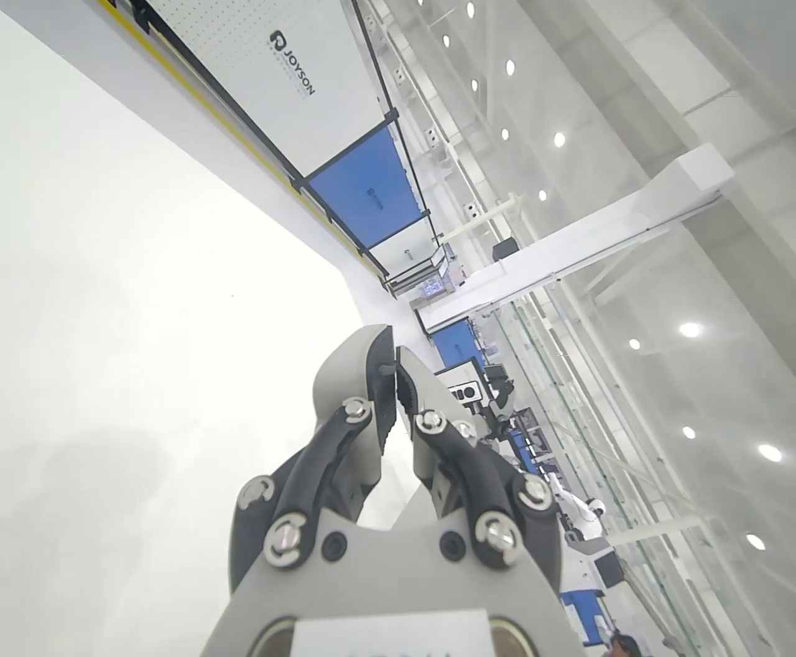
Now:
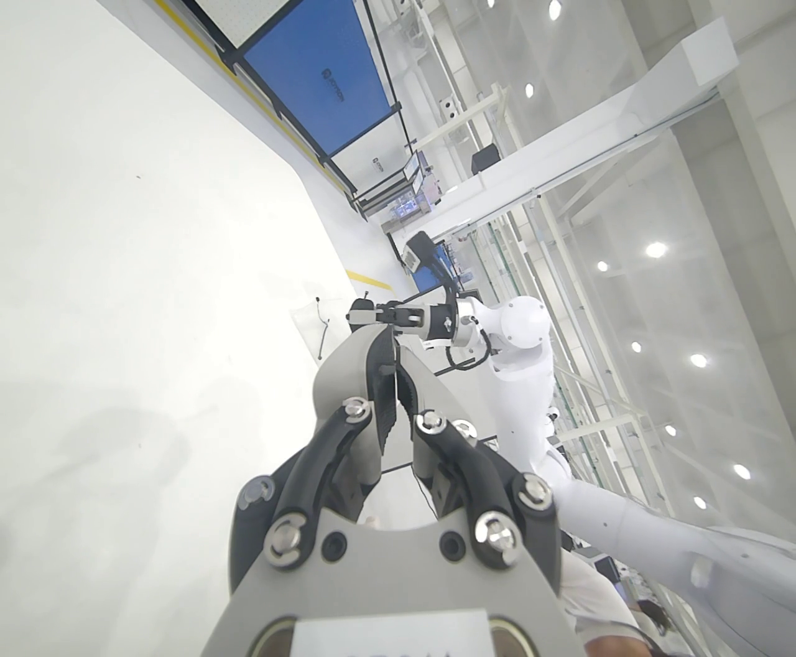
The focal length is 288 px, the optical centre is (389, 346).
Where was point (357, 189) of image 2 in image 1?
[389, 273]
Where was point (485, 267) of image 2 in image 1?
[510, 341]
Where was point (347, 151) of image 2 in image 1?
[383, 245]
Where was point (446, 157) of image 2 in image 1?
[469, 247]
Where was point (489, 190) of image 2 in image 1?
[509, 274]
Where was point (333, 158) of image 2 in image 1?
[371, 250]
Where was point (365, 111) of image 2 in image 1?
[400, 215]
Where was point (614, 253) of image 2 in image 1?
[645, 332]
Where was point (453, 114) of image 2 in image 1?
[475, 214]
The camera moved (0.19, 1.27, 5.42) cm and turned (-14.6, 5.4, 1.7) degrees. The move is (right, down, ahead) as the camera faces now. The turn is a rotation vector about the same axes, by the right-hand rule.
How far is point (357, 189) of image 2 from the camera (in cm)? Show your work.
Same point in image 1: (389, 273)
Lens distortion: small
With the camera's turn undone = (389, 273) rotated by (14.6, -5.4, -1.7) degrees = (357, 187)
Parallax in y = 187 − 189 = -2 px, too small to triangulate
Depth ≈ 368.5 cm
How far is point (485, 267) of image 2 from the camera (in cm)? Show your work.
Same point in image 1: (510, 341)
Lens distortion: small
With the camera's turn undone = (510, 341) rotated by (14.6, -5.4, -1.7) degrees = (482, 264)
Parallax in x = 482 − 485 = -3 px, too small to triangulate
Depth ≈ 461.4 cm
